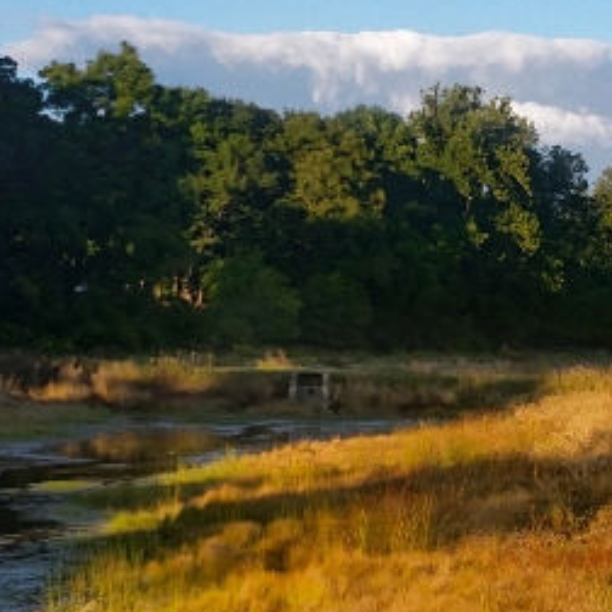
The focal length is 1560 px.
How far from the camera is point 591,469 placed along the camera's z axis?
2370 cm

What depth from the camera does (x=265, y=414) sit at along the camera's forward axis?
171 ft

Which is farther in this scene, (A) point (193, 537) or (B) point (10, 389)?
(B) point (10, 389)

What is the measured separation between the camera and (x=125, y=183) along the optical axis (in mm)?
77507

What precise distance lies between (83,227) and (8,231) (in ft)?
16.7

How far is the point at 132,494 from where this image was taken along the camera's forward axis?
28.3m

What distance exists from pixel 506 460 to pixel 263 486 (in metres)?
4.18

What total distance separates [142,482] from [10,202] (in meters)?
41.9

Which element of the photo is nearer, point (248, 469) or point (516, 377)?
point (248, 469)

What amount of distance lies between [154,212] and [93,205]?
4.36m

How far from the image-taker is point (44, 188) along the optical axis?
72558 millimetres

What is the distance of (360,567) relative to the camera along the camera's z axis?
1814cm

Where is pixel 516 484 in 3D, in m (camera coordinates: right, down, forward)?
(3.18, 2.70, 23.50)

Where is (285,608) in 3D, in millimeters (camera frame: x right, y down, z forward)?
(-216, 3197, 16484)

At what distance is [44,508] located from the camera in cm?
2694

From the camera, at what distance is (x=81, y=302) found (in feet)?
240

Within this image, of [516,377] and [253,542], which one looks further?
[516,377]

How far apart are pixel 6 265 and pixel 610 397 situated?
39538 millimetres

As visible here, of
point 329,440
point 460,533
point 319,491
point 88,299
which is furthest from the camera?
point 88,299

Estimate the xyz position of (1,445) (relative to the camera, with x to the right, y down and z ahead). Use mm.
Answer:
(-7572, 3480, 39142)

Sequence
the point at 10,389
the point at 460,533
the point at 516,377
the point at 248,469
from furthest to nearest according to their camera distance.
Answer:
1. the point at 516,377
2. the point at 10,389
3. the point at 248,469
4. the point at 460,533

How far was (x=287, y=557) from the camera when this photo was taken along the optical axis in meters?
19.3

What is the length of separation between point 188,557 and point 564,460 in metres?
7.57
